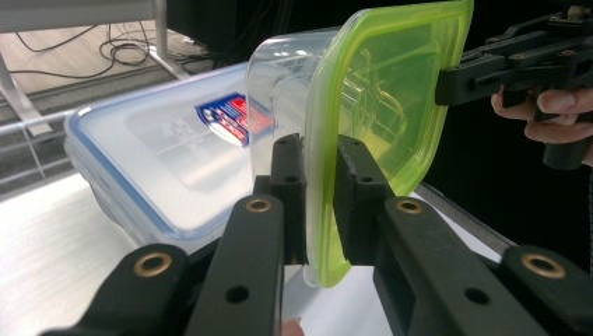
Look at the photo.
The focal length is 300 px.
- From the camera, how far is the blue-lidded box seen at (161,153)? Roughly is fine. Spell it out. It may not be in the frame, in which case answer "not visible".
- Nineteen centimetres
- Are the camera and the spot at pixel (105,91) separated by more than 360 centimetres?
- No
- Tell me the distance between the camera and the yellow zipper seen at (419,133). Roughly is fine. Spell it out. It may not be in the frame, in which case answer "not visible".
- not visible
